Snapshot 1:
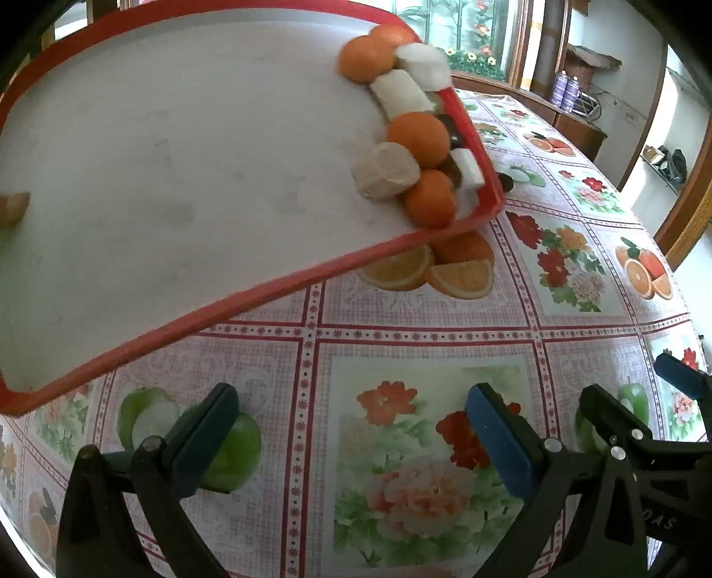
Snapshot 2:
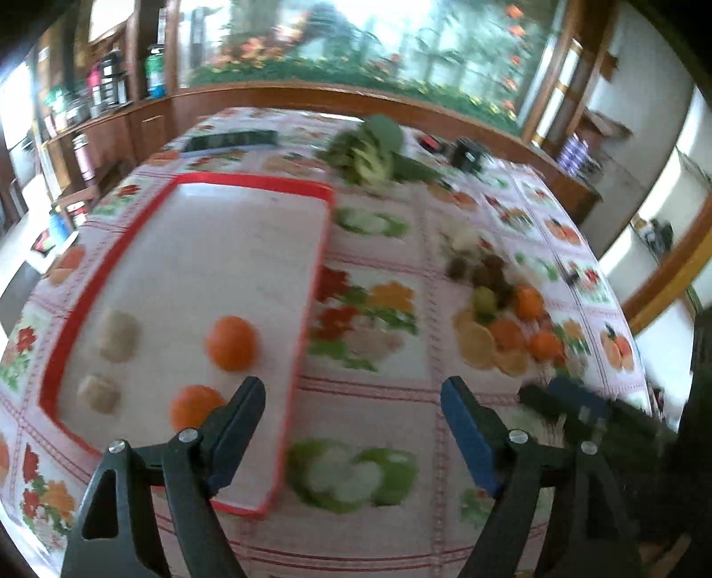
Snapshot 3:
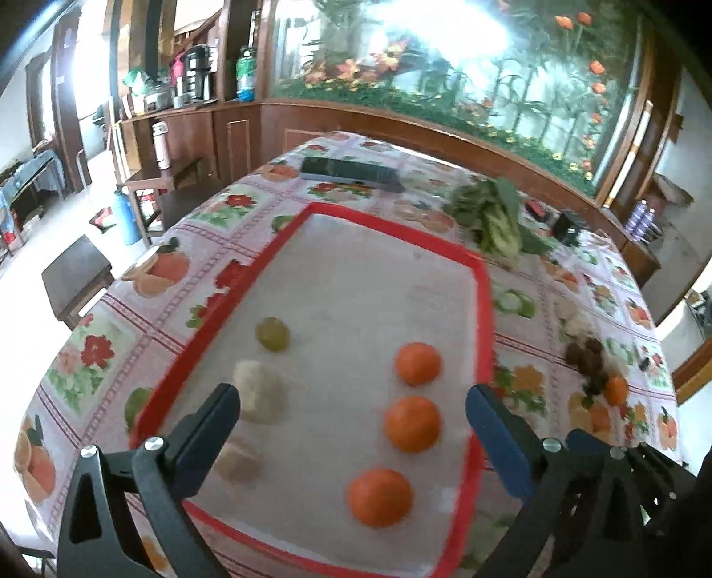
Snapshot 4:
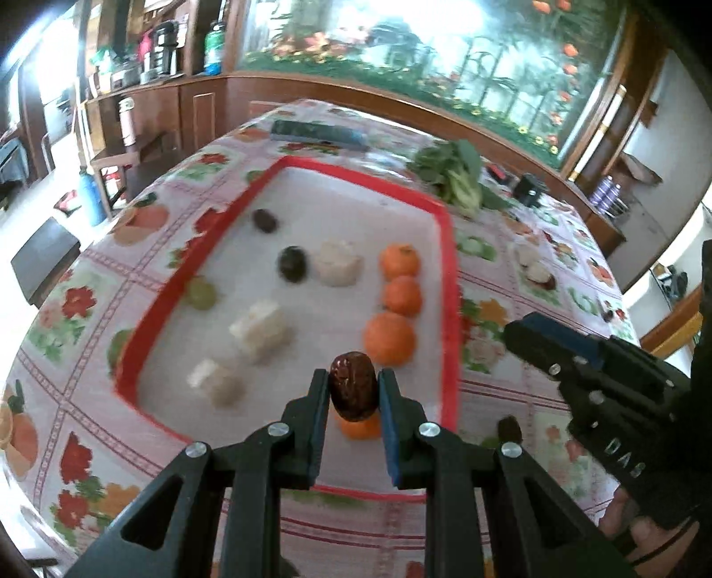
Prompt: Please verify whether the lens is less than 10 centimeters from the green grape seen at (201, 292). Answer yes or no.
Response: No

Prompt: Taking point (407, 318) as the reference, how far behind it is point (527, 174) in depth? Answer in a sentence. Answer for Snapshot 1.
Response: Seen from the camera, point (527, 174) lies further off than point (407, 318) by about 9.2 centimeters.

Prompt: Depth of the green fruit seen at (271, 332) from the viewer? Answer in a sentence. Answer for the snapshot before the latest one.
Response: The picture puts the green fruit seen at (271, 332) at a depth of 18.8 centimeters.

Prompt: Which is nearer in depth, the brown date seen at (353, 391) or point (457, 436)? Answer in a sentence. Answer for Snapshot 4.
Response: Comparing the brown date seen at (353, 391) with point (457, 436), the nearer to the camera is point (457, 436).

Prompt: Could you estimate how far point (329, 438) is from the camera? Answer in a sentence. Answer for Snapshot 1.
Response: The picture puts point (329, 438) at a depth of 10.2 centimeters.

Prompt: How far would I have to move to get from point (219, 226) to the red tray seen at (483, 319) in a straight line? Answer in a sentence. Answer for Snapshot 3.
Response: Taking depth into account, point (219, 226) and the red tray seen at (483, 319) are 28.9 centimeters apart.

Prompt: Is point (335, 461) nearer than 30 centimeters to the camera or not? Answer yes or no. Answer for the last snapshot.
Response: Yes

